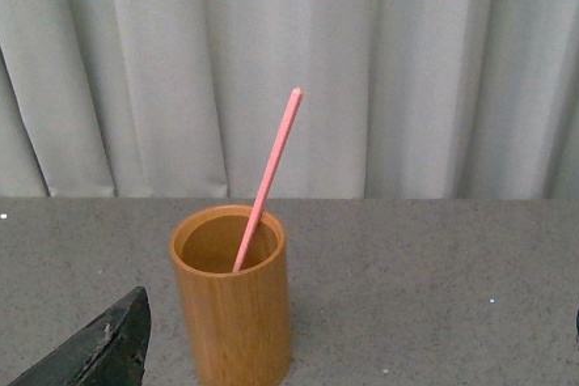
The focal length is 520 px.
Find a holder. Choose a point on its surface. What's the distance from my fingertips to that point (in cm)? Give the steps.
Where the fingertips would meet: at (351, 301), depth ≈ 10.0 cm
Holder: at (232, 302), depth ≈ 34.6 cm
Forward = object depth - fingertip depth = 34.6 - 10.0 = 24.6 cm
Right of the fingertips ≈ -6.0 cm
Down from the fingertips ≈ 5.6 cm
Straight-line distance = √(forward² + right² + down²) = √(24.6² + (-6.0)² + 5.6²) = 25.9 cm
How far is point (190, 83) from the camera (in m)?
0.57
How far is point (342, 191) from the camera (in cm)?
64.8
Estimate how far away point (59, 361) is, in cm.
7.7
